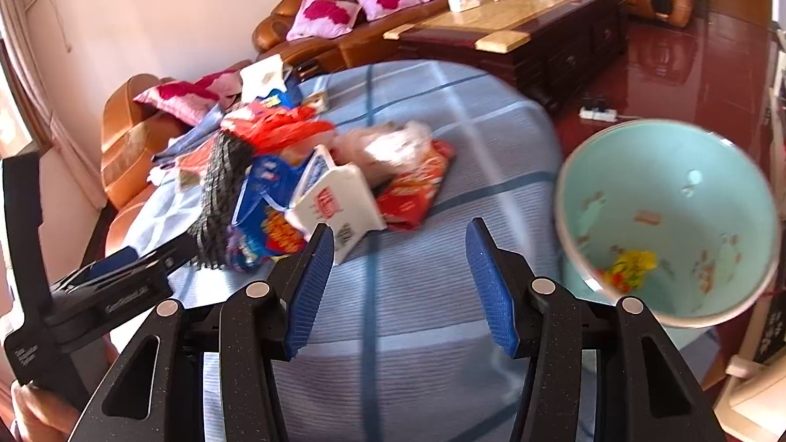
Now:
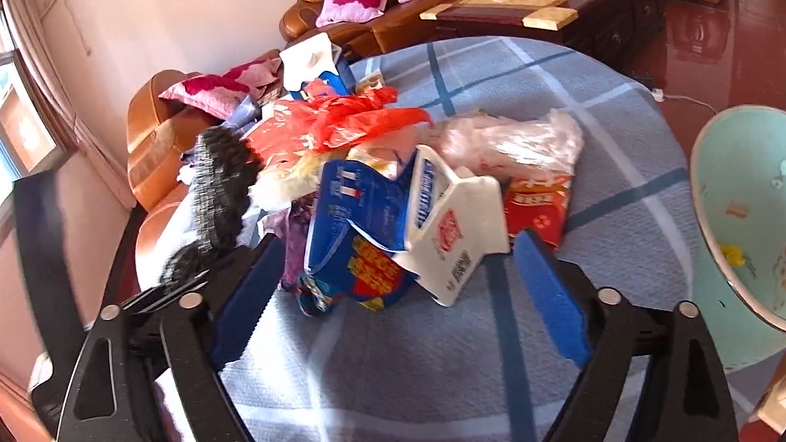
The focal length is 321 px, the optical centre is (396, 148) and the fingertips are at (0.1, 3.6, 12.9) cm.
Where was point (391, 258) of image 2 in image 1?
[284, 216]
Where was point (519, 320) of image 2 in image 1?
[381, 276]
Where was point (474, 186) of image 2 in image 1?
[344, 173]
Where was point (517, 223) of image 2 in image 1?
[390, 207]
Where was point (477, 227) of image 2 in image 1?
[352, 205]
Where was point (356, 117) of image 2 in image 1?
[282, 128]
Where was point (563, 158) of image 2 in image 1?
[410, 156]
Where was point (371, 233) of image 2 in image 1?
[279, 203]
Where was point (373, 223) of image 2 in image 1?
[283, 198]
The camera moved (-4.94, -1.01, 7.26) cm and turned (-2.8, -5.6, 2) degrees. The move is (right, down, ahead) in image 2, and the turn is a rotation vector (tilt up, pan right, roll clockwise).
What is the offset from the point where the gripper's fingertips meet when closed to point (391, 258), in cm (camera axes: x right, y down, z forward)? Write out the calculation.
Match in image 1: (284, 216)
Lens distortion: too large to triangulate
Depth ≈ 12.9 cm
Right of the camera ≈ -0.2 cm
Down from the camera ≈ 4.6 cm
From the fingertips = (right, down, depth) - fingertips = (-0.2, 4.6, 12.9) - (0.1, 3.6, 12.9) = (-0.3, 1.0, 0.0) cm
Between the fingers? yes
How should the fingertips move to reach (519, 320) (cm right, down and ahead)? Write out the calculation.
Match in image 1: (381, 276)
Lens distortion: too large to triangulate
Depth ≈ 13.5 cm
Right of the camera ≈ 6.2 cm
Down from the camera ≈ 8.7 cm
From the fingertips = (right, down, depth) - fingertips = (6.2, 8.7, 13.5) - (0.1, 3.6, 12.9) = (6.1, 5.1, 0.6) cm
Between the fingers? no
